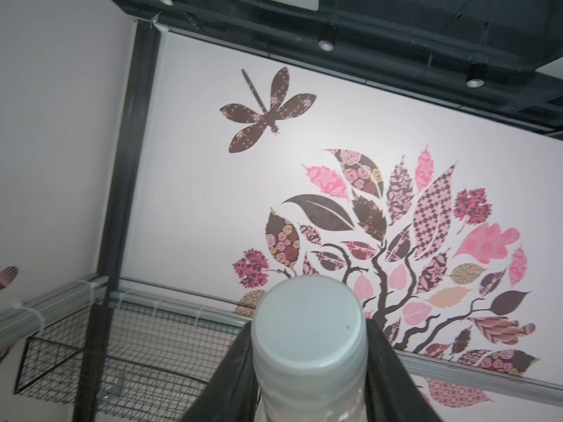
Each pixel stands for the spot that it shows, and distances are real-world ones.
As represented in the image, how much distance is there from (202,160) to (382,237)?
1.399ft

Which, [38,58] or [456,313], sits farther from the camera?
[456,313]

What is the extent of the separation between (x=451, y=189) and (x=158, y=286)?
0.679m

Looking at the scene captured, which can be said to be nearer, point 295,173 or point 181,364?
point 295,173

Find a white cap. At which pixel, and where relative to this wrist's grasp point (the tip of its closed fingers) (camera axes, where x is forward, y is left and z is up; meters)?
[308, 321], offset (-0.017, 0.001, 0.013)

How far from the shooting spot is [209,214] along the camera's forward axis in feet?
1.774

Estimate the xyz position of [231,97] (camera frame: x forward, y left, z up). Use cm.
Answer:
(50.4, 10.3, 22.4)

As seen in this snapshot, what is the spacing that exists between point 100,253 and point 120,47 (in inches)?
14.89

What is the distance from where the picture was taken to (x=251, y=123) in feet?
1.662

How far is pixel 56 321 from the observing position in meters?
0.450

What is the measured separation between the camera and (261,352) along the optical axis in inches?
2.91

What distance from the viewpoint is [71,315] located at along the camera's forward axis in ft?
1.576

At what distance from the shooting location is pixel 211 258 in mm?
554

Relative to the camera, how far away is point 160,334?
585 millimetres

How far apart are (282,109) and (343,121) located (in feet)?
0.441

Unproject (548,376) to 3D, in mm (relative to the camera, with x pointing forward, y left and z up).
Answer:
(510, -637, -373)

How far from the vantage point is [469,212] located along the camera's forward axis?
1.576ft

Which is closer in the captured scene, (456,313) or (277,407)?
(277,407)
